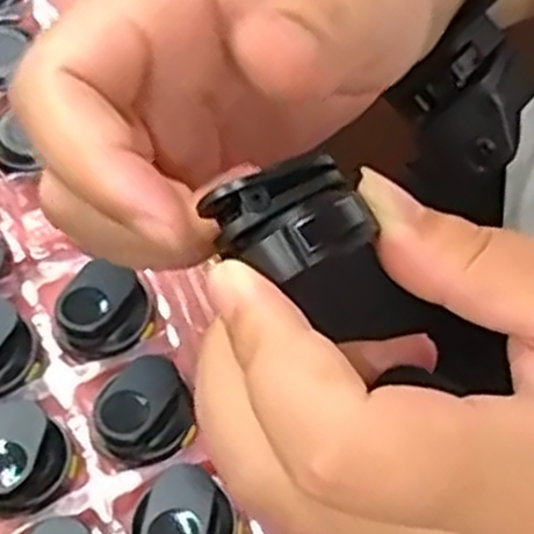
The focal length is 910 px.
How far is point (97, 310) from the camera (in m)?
0.272
